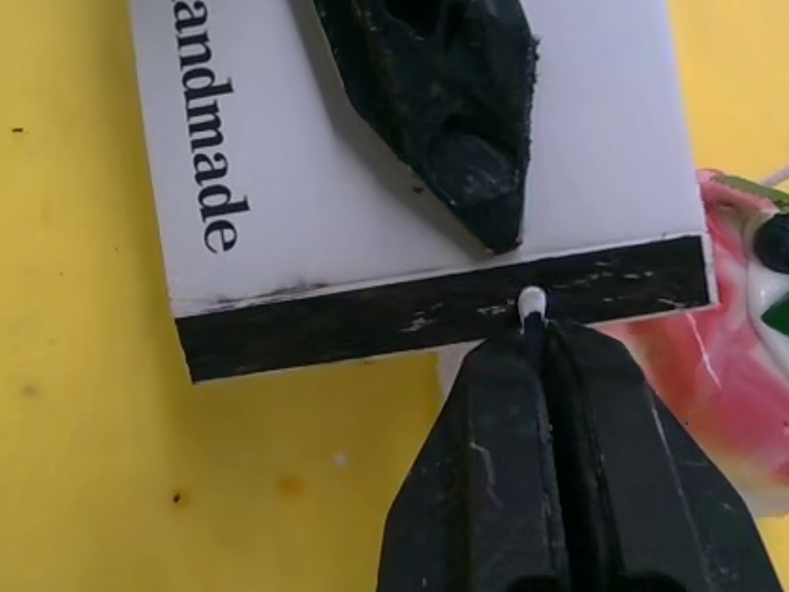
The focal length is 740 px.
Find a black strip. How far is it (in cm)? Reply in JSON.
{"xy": [649, 279], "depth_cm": 10.9}
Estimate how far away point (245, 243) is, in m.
0.113
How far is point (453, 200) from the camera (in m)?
0.104
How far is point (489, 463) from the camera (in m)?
0.069
